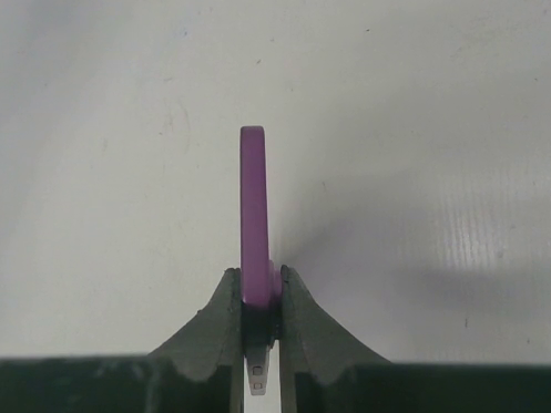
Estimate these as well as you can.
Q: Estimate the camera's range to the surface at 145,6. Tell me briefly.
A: Somewhere near 36.4 cm.
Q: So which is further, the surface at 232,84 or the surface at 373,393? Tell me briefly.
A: The surface at 232,84 sits farther back.
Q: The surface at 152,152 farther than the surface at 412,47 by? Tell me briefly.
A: It's 9.7 cm deeper.
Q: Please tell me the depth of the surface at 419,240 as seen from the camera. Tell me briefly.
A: Around 23.3 cm.
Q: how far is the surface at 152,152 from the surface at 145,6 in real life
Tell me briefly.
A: Somewhere around 12.7 cm.
